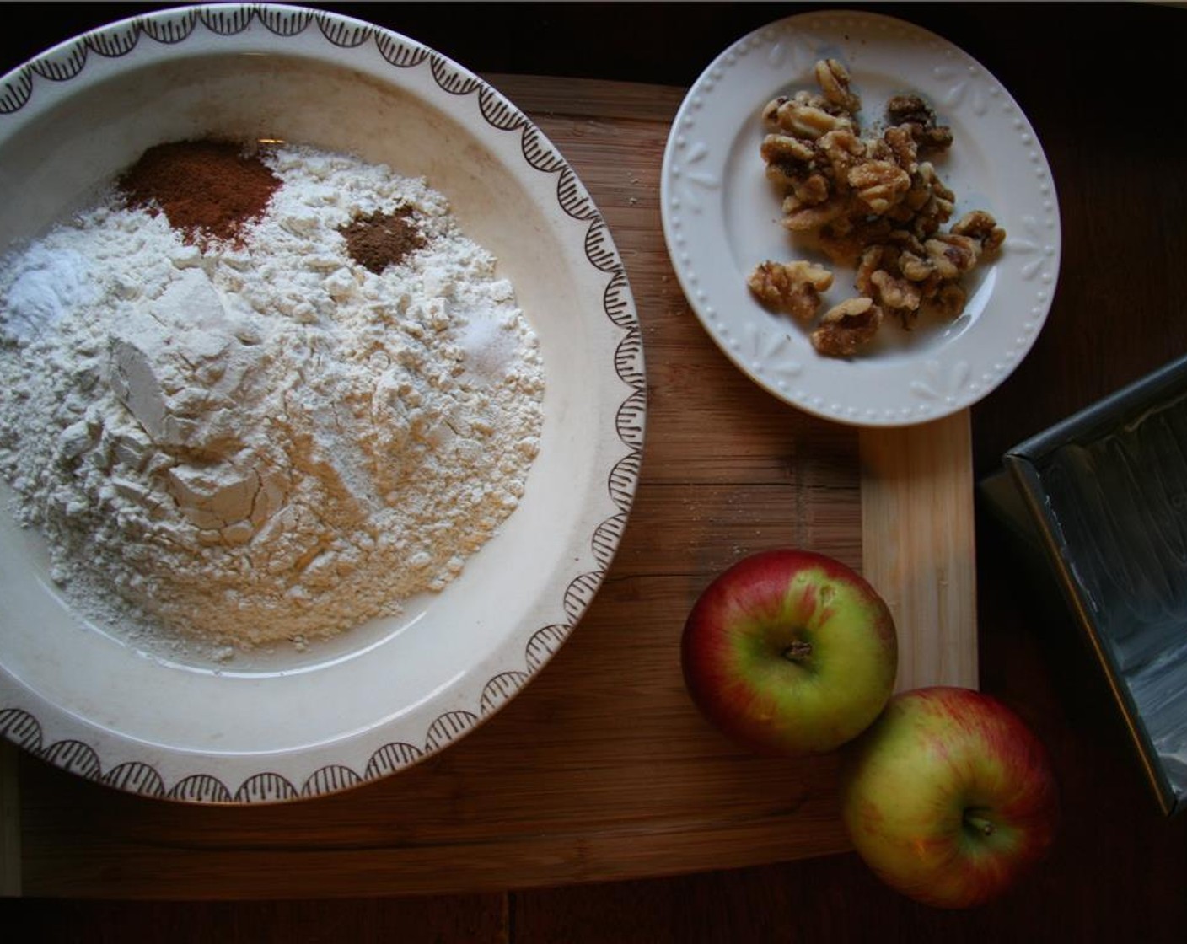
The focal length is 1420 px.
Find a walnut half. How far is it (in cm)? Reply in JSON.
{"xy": [790, 286], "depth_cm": 52.8}
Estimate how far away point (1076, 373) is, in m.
0.606
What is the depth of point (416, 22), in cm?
55.4
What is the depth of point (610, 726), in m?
0.511
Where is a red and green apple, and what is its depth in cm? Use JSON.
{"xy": [948, 797], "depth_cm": 48.5}
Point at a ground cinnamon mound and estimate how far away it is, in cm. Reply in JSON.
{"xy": [201, 186], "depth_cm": 48.6}
